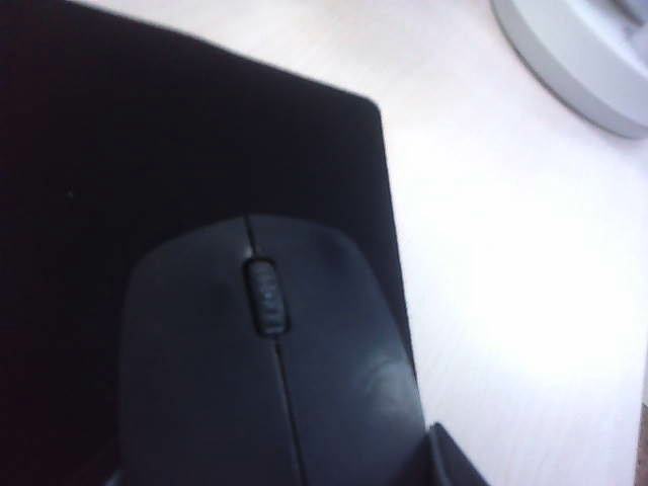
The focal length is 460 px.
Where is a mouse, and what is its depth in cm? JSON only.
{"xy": [266, 374], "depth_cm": 8.6}
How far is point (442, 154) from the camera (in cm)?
25.8
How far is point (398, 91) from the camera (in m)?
0.266
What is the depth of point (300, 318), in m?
0.096
